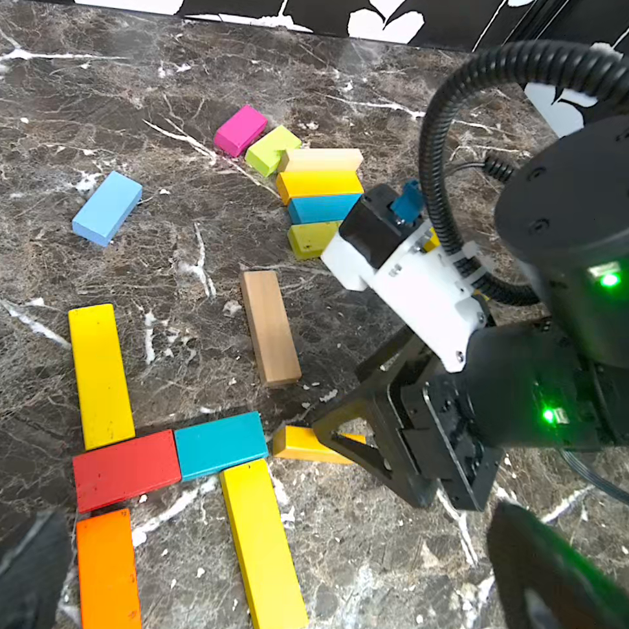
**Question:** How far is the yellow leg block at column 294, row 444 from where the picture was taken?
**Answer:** 0.291 m

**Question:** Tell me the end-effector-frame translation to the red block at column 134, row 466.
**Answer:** 0.084 m left, 0.129 m down and 0.128 m forward

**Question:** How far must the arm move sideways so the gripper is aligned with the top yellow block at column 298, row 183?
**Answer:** 0.026 m right

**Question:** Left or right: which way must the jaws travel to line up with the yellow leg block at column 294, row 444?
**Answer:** Right

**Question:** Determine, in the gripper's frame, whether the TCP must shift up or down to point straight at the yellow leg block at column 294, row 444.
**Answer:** Down

